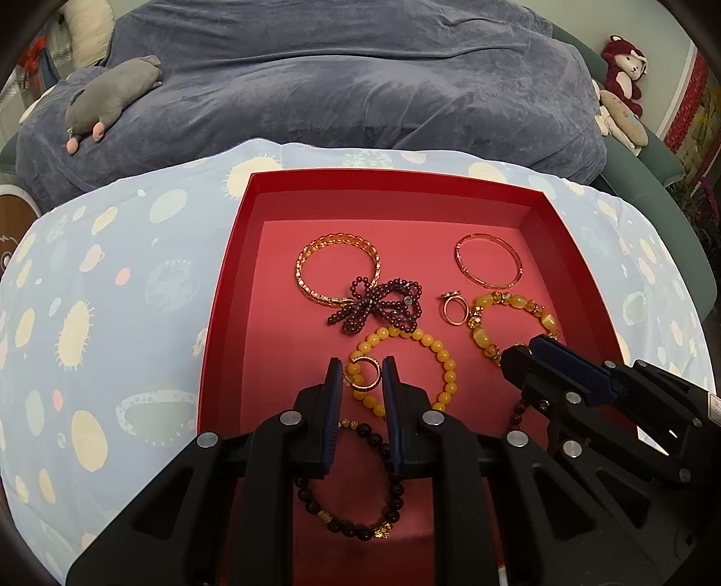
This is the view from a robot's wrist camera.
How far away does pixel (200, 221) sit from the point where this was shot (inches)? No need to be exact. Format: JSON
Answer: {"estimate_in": 8}
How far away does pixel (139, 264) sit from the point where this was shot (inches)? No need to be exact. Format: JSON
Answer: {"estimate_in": 7}
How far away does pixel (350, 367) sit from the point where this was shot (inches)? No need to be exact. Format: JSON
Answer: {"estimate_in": 6}
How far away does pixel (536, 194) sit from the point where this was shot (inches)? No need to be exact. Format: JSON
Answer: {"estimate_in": 8}
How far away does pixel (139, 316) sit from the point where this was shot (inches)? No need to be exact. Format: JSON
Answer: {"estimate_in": 6}
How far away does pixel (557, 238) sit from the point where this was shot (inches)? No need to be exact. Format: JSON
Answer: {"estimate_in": 7}
